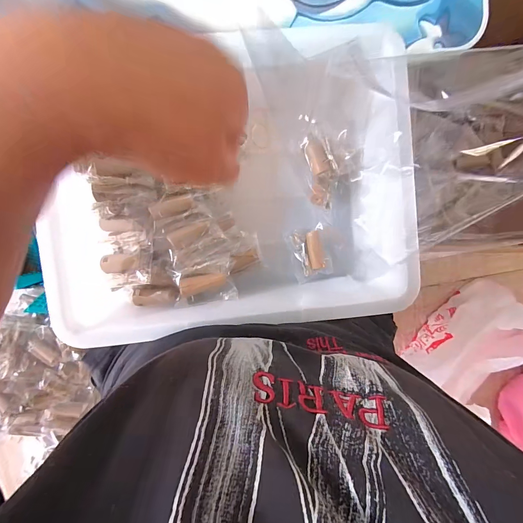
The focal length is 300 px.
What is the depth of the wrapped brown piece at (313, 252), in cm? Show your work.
Edge pixels: (306, 230), (315, 279)
Real size ≈ 6.7 cm
Size in pixels = sqrt((315 - 306)^2 + (279 - 230)^2) = 50 px
Distance from the camera = focal length * real size / size in pixels = 300 * 6.7 / 50 = 40.2 cm
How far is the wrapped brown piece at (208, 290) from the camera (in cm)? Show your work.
Edge pixels: (178, 295), (235, 287)
Real size ≈ 6.8 cm
Size in pixels = sqrt((235 - 178)^2 + (295 - 287)^2) = 58 px
Distance from the camera = focal length * real size / size in pixels = 300 * 6.8 / 58 = 35.2 cm
